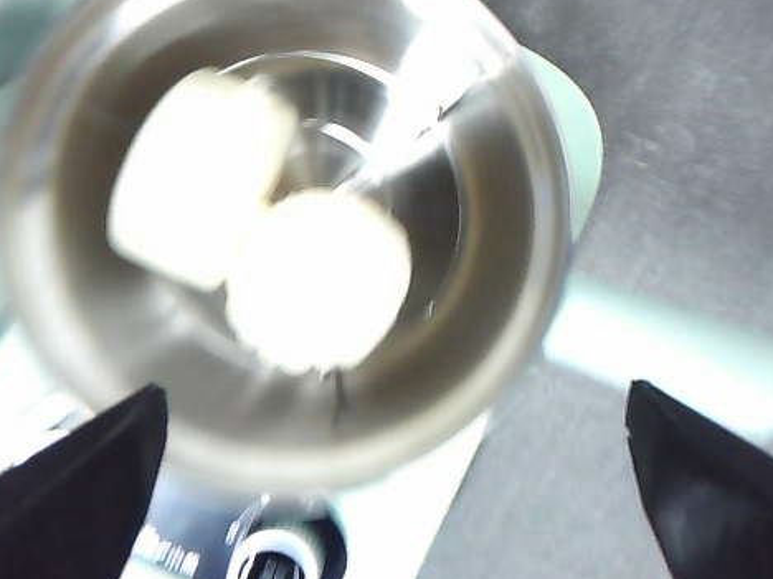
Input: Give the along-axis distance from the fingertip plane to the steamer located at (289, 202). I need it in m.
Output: That'd be 0.096 m.
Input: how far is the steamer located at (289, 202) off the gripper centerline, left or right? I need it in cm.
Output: It comes to 3.1 cm to the left.
